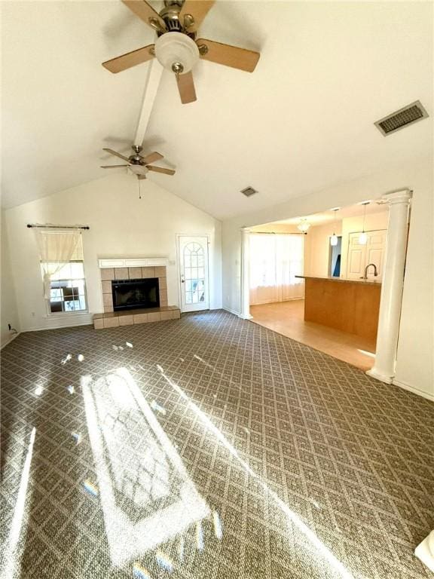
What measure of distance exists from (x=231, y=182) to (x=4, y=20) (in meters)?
3.17

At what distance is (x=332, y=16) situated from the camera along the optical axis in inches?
62.6

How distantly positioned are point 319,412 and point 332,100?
2993 mm

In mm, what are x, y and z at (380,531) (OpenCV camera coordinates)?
(918, 1363, 1323)

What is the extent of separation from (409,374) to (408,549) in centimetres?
196

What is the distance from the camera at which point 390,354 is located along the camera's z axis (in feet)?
9.48

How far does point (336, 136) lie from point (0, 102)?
325cm

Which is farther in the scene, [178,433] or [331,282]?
[331,282]

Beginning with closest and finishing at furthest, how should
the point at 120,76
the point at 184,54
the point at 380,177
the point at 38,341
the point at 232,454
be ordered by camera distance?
1. the point at 184,54
2. the point at 232,454
3. the point at 120,76
4. the point at 380,177
5. the point at 38,341

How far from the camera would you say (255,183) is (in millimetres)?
4027

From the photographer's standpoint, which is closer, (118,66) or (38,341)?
(118,66)

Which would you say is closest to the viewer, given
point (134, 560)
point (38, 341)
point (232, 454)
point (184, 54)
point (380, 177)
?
point (134, 560)

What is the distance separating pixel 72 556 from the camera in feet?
4.03

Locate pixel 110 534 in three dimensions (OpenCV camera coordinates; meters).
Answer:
(-0.60, 1.38, 1.32)

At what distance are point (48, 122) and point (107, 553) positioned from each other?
3704 mm

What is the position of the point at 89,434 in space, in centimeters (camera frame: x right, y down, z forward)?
(-113, 128, 207)

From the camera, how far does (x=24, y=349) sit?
396cm

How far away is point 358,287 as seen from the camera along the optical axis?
446 cm

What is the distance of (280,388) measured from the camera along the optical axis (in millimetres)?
2768

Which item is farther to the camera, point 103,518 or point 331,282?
point 331,282

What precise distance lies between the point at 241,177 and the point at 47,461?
4246 mm

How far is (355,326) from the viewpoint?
4551 millimetres

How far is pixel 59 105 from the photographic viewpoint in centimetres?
237
